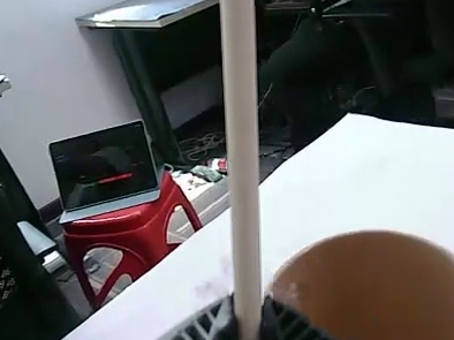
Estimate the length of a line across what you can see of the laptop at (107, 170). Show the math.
Real size ≈ 20.9 cm
Edge pixels: (57, 183), (152, 159)
Size in pixels = √((152 - 57)² + (183 - 159)²) = 98 px
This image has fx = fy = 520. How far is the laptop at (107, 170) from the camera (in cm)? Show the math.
Distance from the camera = focal length × real size / size in pixels = 520 × 20.9 / 98 = 110.9 cm
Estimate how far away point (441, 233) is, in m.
0.444
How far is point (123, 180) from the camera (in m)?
1.120
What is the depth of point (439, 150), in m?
0.539
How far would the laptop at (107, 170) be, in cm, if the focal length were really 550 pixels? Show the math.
Distance from the camera = focal length × real size / size in pixels = 550 × 20.9 / 98 = 117.3 cm
